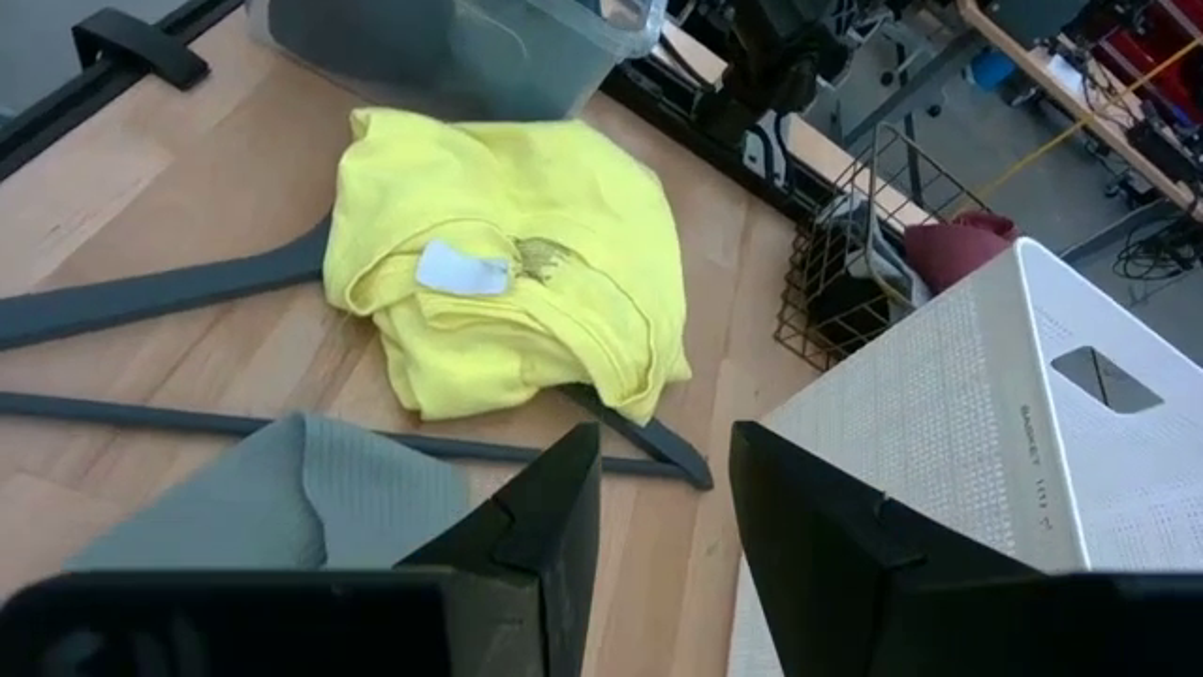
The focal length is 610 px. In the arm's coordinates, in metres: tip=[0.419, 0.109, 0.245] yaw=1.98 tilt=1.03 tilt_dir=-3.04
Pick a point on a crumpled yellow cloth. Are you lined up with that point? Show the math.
Crumpled yellow cloth: at (508, 254)
Going straight down, the gripper lands at: (400, 633)
Error right in the picture ≈ 0.015 m
Error up in the picture ≈ 0.203 m
Picture right, in the arm's axes = (cos(yaw), sin(yaw)) = (cos(1.98), sin(1.98)) = (-0.398, 0.917)
Picture up, in the arm's axes = (-sin(yaw), cos(yaw)) = (-0.917, -0.398)
Move = error right × picture right + error up × picture up = 0.015 × (-0.398, 0.917) + 0.203 × (-0.917, -0.398) = (-0.192, -0.067) m
Target = tip + move = (0.419, 0.109) + (-0.192, -0.067) = (0.227, 0.042) m
Distance to move = √((-0.192)² + (-0.067)²) = 0.203 m
Lined up (within 0.02 m)? 0.203 ≥ 0.02, so no
